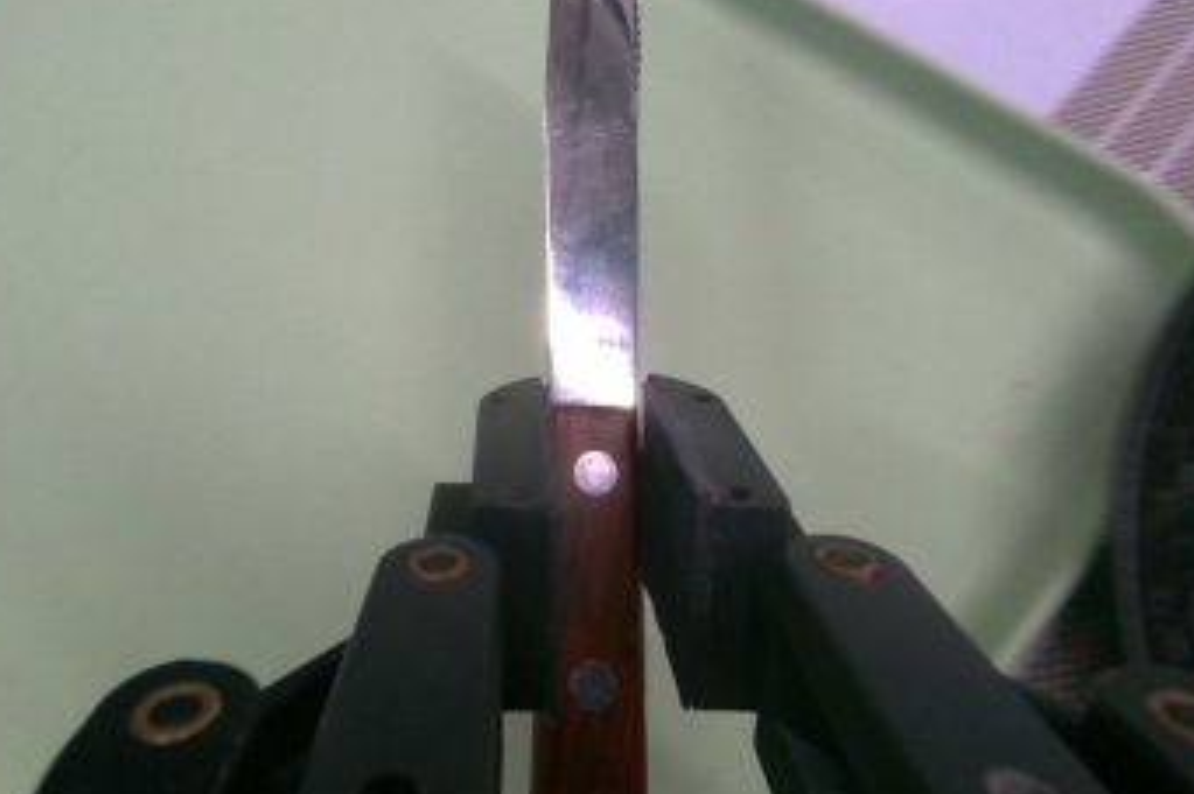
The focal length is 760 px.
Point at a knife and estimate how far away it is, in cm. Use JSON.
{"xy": [589, 732], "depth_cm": 8.6}
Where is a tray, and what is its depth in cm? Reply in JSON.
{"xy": [162, 197], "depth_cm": 19.7}
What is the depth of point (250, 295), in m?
0.18
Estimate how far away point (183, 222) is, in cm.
19.3
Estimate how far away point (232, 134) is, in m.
0.20
